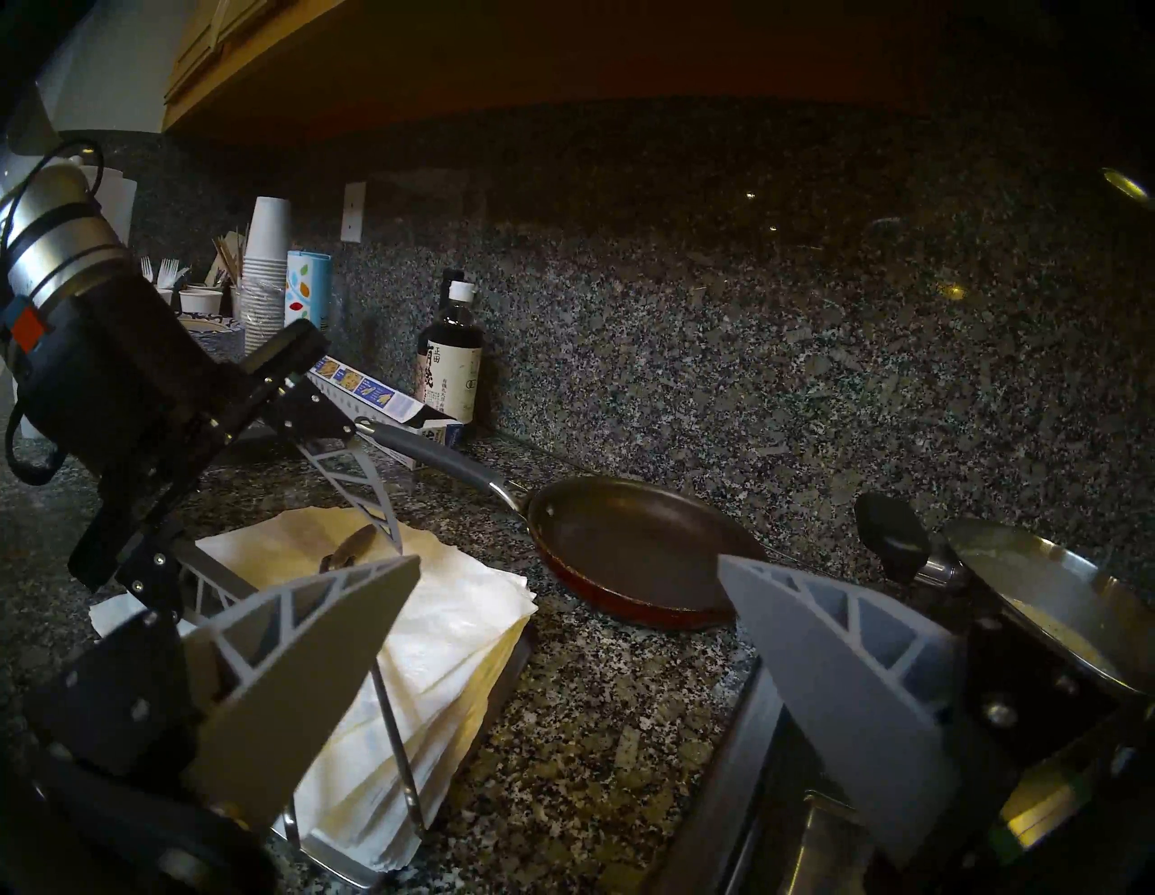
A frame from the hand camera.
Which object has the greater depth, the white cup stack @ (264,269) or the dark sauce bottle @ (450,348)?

the white cup stack

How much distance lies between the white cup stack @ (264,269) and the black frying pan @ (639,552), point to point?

approx. 76.4 cm

